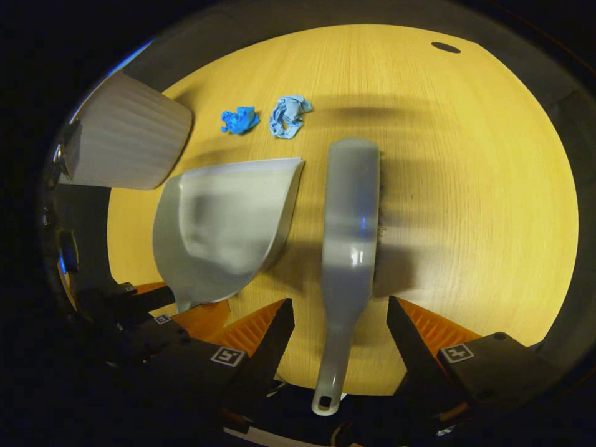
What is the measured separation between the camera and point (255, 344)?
0.08 meters

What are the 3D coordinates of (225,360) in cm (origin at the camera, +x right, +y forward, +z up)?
(-3.3, 6.3, -6.2)

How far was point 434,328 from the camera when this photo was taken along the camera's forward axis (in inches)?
3.09

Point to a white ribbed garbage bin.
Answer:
(124,142)

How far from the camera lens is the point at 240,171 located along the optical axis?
0.22m

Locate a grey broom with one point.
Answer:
[348, 230]

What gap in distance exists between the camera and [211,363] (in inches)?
2.34

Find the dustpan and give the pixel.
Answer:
(227, 230)

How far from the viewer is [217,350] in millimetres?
70

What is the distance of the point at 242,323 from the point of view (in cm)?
10.4

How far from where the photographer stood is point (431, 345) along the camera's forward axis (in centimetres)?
6.5

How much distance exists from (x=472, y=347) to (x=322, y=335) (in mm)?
167

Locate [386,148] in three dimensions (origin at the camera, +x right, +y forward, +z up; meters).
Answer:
(0.080, 0.171, 0.083)

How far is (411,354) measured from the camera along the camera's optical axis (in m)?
0.07

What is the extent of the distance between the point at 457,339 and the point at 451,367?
0.093 ft
